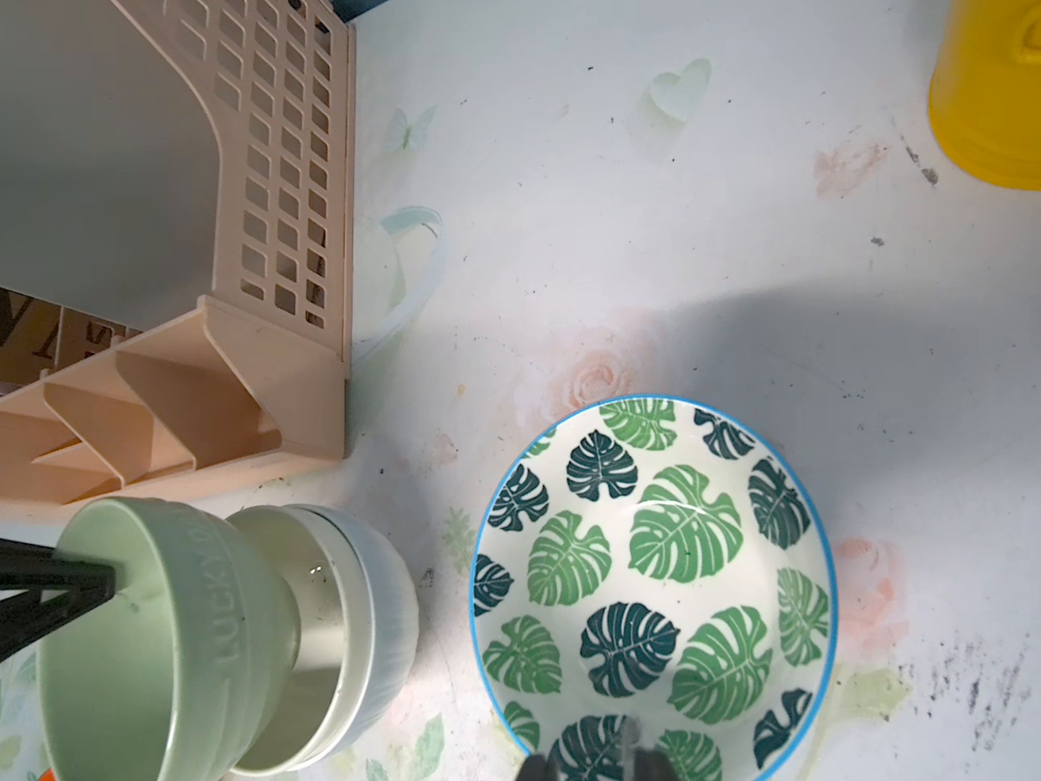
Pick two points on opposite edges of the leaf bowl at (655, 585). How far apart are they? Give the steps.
Physical size ≈ 12.2 cm
Edges: (471, 608), (836, 600)
Apparent size = √((836 - 471)² + (608 - 600)²) = 365 px
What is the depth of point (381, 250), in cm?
37.3
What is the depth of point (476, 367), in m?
0.32
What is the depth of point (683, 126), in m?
0.29
